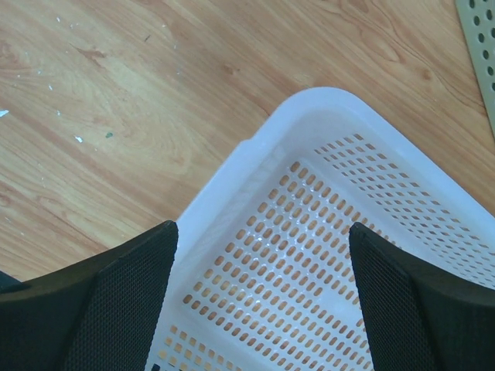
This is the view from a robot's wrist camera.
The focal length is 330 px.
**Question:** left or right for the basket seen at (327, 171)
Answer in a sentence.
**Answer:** For the basket seen at (327, 171), it's right.

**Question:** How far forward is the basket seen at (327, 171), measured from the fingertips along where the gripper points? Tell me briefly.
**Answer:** Something like 12.3 cm.

